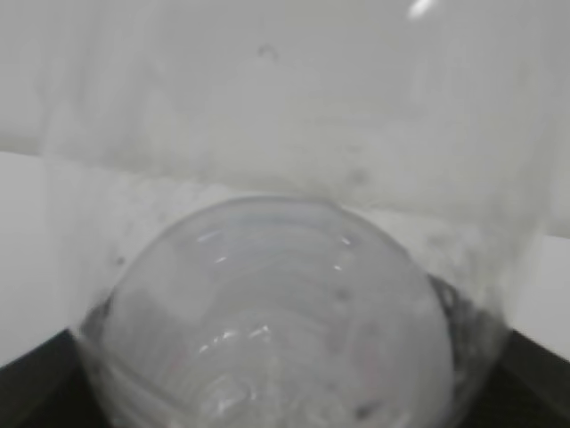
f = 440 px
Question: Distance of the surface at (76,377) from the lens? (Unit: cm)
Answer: 7.3

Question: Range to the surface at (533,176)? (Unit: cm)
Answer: 28.6

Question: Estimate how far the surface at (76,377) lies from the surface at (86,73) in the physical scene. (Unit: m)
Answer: 0.257

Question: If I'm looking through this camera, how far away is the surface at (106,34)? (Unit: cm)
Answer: 26.6

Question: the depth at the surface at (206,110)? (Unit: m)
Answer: 0.287

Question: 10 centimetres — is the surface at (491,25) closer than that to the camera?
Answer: no

